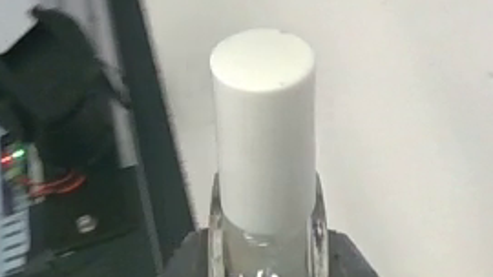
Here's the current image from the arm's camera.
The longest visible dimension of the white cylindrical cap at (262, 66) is 3.4 cm.
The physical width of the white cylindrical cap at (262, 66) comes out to 1.5 cm.
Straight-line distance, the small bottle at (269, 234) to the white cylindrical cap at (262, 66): 3.0 cm.
